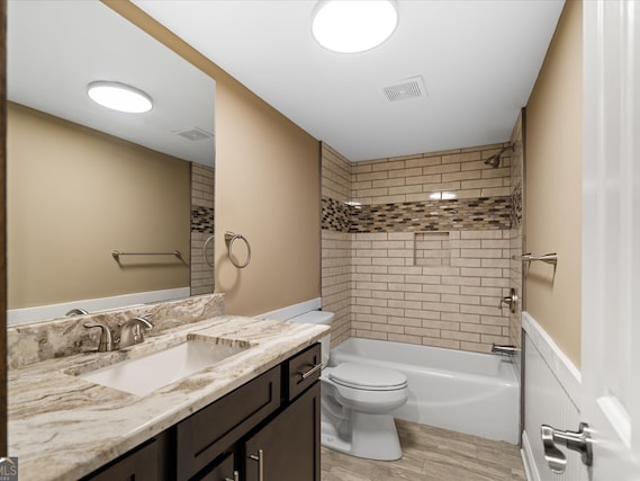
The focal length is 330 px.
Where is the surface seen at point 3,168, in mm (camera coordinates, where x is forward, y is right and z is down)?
(257, -258, -59)

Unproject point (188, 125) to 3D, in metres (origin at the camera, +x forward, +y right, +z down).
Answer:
(1.61, -0.66, -0.57)

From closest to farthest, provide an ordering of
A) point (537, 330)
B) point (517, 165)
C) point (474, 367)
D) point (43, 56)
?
point (43, 56)
point (537, 330)
point (517, 165)
point (474, 367)

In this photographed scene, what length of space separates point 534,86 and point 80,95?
2321 mm

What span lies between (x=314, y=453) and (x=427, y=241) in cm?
243

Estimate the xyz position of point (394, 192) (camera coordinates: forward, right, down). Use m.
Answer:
(3.49, 0.77, -0.51)

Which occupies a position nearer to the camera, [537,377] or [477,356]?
[537,377]

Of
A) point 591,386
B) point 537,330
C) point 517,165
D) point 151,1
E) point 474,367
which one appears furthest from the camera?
point 474,367

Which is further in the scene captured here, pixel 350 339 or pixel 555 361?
pixel 350 339

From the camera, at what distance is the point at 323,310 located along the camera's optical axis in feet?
9.70

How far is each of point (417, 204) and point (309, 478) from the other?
8.65 ft

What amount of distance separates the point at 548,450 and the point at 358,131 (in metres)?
2.48

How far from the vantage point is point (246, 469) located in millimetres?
984

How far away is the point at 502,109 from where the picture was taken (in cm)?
235

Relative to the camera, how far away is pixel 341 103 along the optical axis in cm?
222

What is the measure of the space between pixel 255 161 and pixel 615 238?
185 centimetres

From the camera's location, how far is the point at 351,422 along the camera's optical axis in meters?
2.34

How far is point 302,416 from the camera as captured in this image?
1.31m

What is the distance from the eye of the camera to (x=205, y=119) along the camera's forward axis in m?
1.69

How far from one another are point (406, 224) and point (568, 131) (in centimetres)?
210

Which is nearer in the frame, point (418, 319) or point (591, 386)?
point (591, 386)

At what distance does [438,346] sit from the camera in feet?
10.6

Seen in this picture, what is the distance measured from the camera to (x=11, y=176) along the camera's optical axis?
3.06 feet
